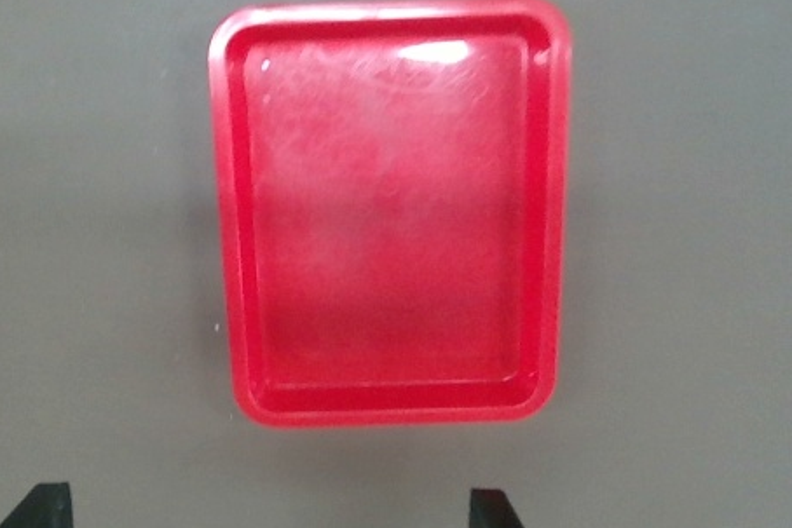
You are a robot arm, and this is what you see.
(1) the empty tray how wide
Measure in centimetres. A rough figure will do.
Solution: 26 centimetres
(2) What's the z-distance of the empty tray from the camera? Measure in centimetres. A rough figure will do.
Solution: 55 centimetres
